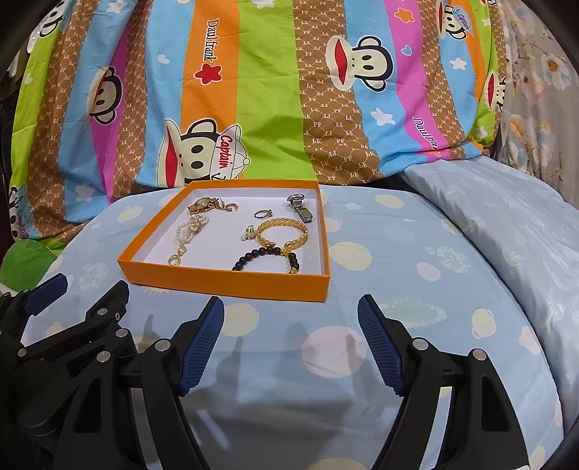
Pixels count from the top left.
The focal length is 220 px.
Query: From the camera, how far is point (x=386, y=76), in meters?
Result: 0.437 m.
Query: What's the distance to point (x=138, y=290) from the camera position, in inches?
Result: 7.4 in.
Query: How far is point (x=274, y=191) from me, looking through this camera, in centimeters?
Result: 34.1 cm.
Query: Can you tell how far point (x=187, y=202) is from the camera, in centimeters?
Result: 32.4 cm.
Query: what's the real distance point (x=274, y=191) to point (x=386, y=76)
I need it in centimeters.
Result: 47.7 cm.
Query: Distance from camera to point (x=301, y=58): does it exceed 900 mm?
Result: No.
